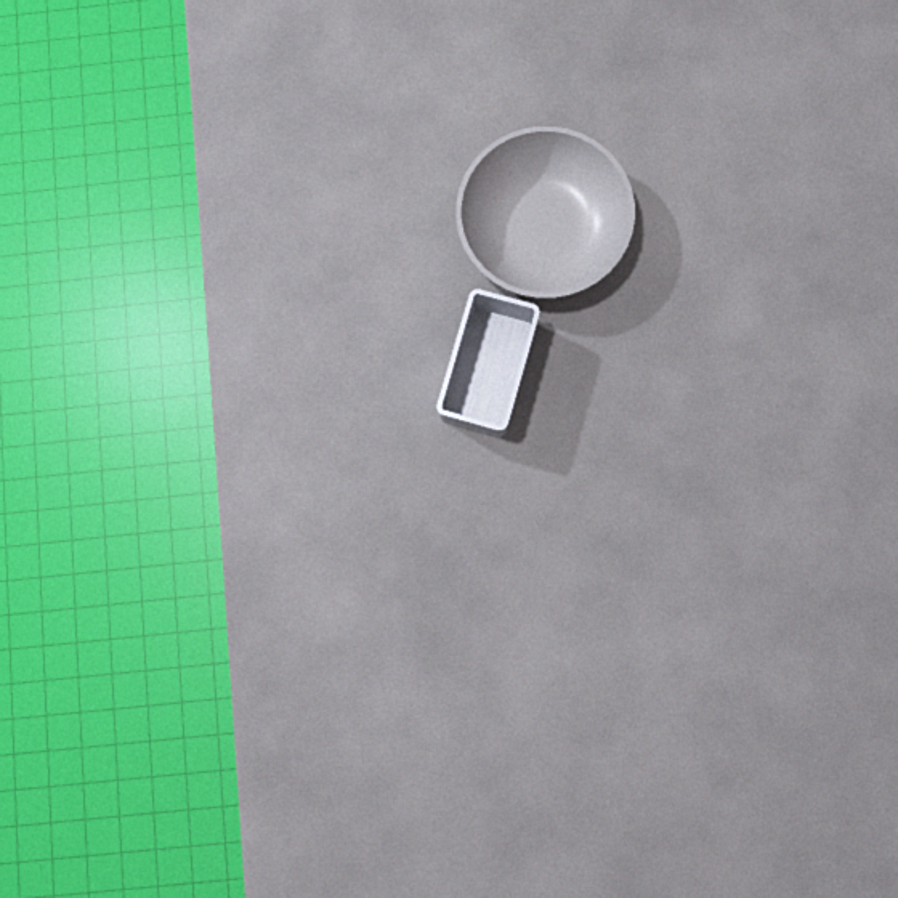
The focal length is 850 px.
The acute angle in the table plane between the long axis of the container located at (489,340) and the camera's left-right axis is 74°.
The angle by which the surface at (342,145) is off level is 0°.
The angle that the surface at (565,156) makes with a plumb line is 40°.
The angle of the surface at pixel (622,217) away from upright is 31°.
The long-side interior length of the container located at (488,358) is 2.6in.
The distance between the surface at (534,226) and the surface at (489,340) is 2.9in.
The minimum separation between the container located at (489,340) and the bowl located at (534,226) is 0.2in.
